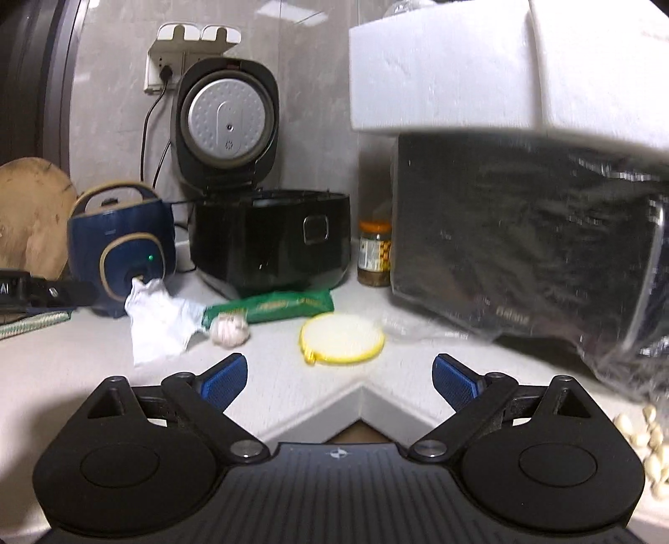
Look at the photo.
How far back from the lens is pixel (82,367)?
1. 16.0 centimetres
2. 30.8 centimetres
2
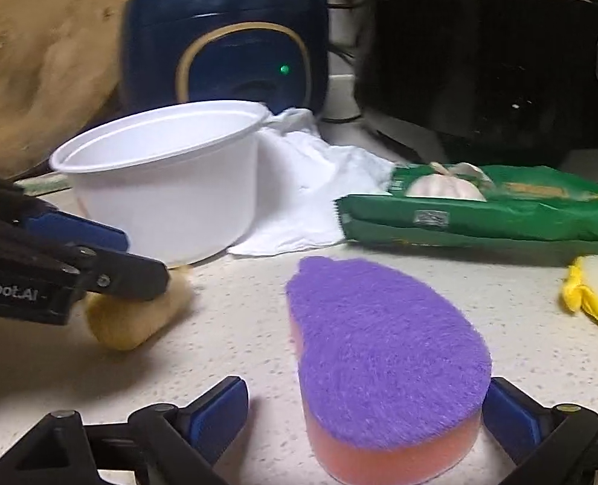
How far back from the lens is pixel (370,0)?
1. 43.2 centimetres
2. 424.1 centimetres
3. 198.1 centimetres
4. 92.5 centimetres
1
